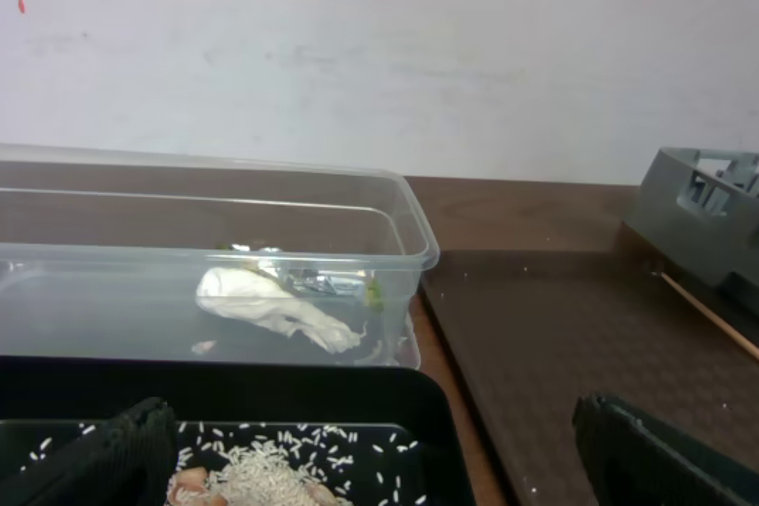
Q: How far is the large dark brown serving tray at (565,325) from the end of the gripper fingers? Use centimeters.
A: Approximately 34.5 centimeters.
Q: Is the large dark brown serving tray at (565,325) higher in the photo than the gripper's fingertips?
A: Yes.
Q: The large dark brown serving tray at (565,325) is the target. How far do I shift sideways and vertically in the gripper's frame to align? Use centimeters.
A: 16.6 centimeters right; 15.6 centimeters down.
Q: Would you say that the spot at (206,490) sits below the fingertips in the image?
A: Yes.
